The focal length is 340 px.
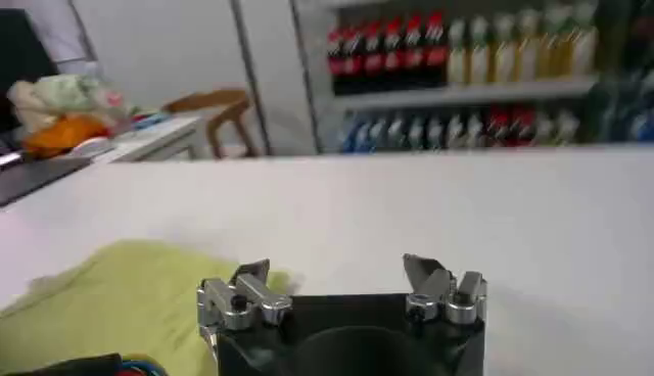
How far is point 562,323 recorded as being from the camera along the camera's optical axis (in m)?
0.25

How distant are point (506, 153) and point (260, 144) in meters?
1.86

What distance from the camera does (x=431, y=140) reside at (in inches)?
50.24

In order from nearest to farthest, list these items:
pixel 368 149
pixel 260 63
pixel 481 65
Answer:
pixel 481 65 → pixel 368 149 → pixel 260 63

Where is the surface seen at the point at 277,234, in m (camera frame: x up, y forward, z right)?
(-0.050, 0.425, -0.067)

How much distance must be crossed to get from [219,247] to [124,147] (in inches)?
28.77

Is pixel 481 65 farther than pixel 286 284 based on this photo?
Yes

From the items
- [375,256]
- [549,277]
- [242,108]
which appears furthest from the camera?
[242,108]

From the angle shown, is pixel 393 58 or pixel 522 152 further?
pixel 393 58

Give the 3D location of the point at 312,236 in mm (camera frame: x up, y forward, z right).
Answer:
(-50, 408, -23)

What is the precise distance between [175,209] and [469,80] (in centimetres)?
103.8

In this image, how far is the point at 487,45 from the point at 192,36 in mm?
1706

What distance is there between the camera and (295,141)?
2136 mm

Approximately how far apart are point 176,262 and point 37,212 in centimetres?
43.2

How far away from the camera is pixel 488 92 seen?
1.12 m

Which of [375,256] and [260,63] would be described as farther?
[260,63]

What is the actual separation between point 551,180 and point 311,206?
1.038 ft

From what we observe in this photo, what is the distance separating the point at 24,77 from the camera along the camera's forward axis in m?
1.08

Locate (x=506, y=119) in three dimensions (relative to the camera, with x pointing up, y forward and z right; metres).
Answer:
(0.266, 1.185, 0.618)

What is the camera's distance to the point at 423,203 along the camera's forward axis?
17.04 inches

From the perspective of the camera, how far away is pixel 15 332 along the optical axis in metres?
0.34

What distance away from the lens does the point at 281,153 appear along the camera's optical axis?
2214mm

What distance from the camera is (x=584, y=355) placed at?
0.23 meters
